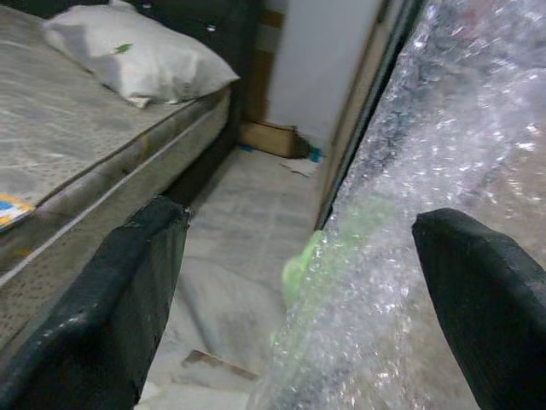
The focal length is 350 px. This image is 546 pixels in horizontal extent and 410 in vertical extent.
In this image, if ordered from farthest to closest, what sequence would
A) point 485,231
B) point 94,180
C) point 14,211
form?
point 94,180, point 14,211, point 485,231

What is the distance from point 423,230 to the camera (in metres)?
0.097

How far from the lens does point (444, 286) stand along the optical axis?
0.285ft

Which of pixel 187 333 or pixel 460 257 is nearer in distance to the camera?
pixel 460 257

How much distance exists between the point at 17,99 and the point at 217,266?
67.2cm

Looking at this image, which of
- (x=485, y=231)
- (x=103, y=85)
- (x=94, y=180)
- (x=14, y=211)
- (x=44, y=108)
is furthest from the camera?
(x=103, y=85)

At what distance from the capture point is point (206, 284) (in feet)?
3.315

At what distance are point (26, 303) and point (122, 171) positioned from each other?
0.312m

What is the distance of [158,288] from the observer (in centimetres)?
7.8

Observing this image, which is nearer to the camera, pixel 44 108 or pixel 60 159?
pixel 60 159

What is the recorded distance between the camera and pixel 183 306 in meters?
0.939

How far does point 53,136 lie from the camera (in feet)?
2.469

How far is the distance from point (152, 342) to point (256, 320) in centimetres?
91.9

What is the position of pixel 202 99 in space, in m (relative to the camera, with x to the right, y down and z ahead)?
(-0.230, -0.333, 1.117)

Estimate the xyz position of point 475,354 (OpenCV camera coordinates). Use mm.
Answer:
(43, 32, 74)

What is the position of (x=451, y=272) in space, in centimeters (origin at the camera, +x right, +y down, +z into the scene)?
(4.2, 1.7, 8.3)

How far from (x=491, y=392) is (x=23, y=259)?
0.650 m

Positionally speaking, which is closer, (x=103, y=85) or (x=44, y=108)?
(x=44, y=108)

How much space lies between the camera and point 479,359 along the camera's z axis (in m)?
0.073

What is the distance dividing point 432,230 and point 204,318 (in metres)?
0.915

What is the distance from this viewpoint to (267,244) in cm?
120.2

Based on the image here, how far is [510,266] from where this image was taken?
6.6 cm

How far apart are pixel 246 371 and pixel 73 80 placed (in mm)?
930
